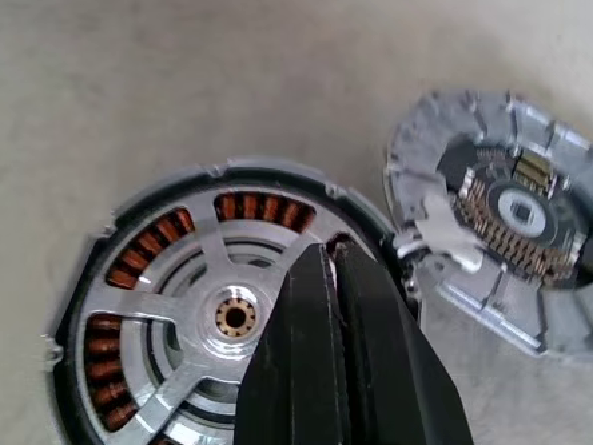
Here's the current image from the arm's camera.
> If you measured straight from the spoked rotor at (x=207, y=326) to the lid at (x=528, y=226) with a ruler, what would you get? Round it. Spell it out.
Ten centimetres
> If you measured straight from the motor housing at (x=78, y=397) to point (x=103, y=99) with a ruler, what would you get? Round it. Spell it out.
Twelve centimetres
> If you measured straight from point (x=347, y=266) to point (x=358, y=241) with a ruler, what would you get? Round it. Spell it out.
Five centimetres
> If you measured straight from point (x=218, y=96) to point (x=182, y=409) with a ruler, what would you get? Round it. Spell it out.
Twelve centimetres
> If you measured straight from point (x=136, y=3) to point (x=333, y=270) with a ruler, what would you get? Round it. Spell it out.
Seventeen centimetres
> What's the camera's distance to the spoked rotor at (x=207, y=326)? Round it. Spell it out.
Twelve centimetres
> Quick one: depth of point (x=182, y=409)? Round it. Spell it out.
Twelve centimetres
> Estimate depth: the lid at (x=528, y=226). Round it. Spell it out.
Sixteen centimetres
